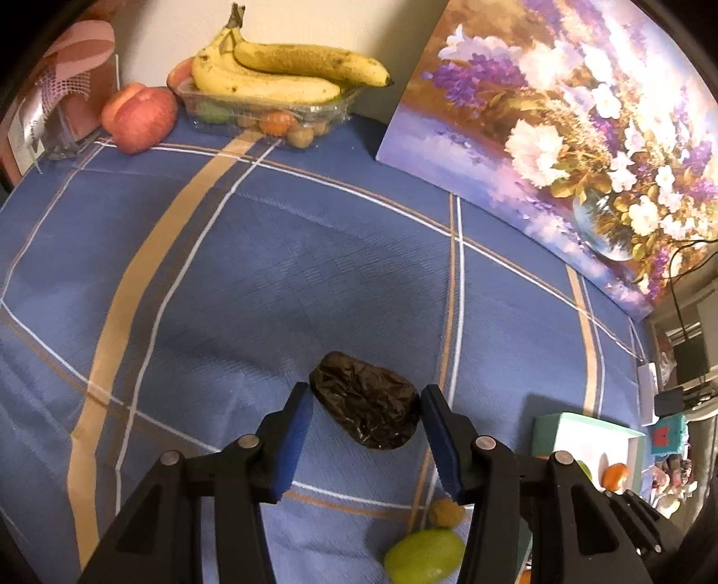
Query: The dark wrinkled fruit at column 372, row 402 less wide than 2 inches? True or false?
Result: True
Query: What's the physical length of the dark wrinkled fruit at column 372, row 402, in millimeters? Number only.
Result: 52
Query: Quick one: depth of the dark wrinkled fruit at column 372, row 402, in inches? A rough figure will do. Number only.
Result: 4
